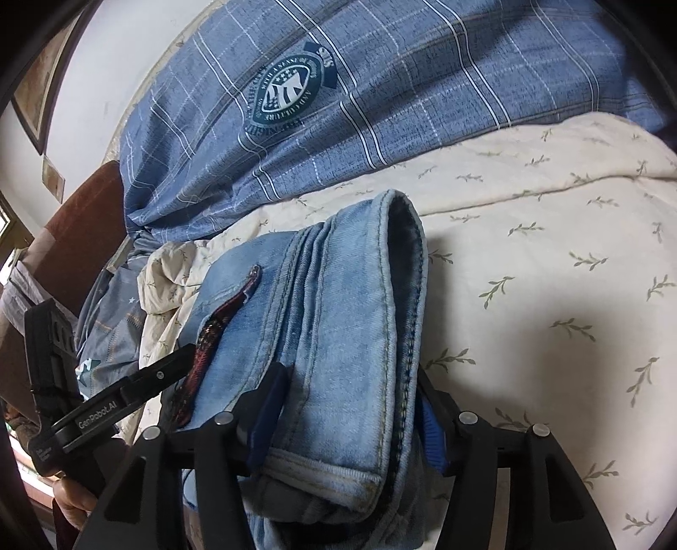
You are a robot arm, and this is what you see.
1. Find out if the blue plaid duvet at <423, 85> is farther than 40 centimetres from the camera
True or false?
False.
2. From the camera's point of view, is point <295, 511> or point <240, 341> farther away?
Point <240, 341>, I'd say.
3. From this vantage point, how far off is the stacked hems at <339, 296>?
Its depth is about 11.6 centimetres.
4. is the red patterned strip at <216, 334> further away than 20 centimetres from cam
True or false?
False.
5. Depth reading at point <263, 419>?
Around 7.9 centimetres.
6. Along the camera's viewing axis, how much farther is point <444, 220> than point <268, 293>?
4.2 centimetres.
